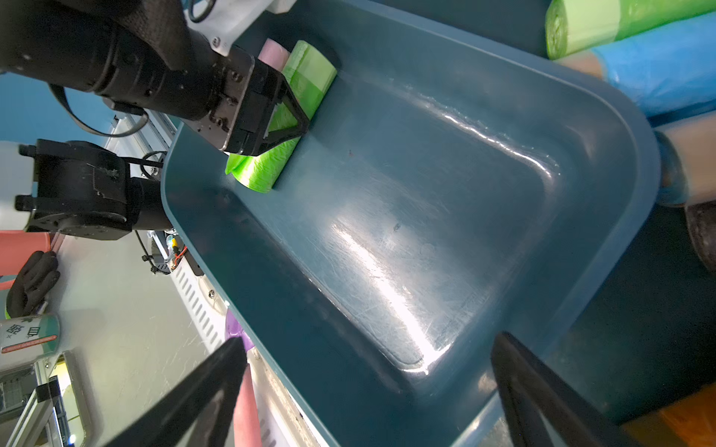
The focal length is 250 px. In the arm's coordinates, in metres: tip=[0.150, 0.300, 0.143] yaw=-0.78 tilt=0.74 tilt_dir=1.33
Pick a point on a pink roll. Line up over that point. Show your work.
Pink roll: pixel (274, 54)
Where the gripper would land: (429, 301)
Error right in the image ≈ -0.144 m
Error up in the image ≈ 0.231 m
Image right, in the arm's axes = (cos(yaw), sin(yaw)) = (cos(-0.78), sin(-0.78)) = (0.711, -0.703)
Image up, in the arm's axes = (-sin(yaw), cos(yaw)) = (0.703, 0.711)
Move = error right × image right + error up × image up = -0.144 × (0.711, -0.703) + 0.231 × (0.703, 0.711) = (0.060, 0.265) m
Goal = tip + move = (0.150, 0.300) + (0.060, 0.265) = (0.210, 0.565) m
Length of the move = √(0.060² + 0.265²) = 0.272 m
Lined up to begin with (within 0.02 m)? 0.272 ≥ 0.02, so no
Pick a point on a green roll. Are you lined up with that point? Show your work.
Green roll: pixel (309, 72)
Where the gripper would land: (429, 301)
Error right in the image ≈ -0.100 m
Error up in the image ≈ 0.201 m
Image right, in the arm's axes = (cos(yaw), sin(yaw)) = (cos(-0.78), sin(-0.78)) = (0.711, -0.703)
Image up, in the arm's axes = (-sin(yaw), cos(yaw)) = (0.703, 0.711)
Move = error right × image right + error up × image up = -0.100 × (0.711, -0.703) + 0.201 × (0.703, 0.711) = (0.070, 0.213) m
Goal = tip + move = (0.150, 0.300) + (0.070, 0.213) = (0.220, 0.513) m
Length of the move = √(0.070² + 0.213²) = 0.224 m
Lined up (within 0.02 m)? 0.224 ≥ 0.02, so no
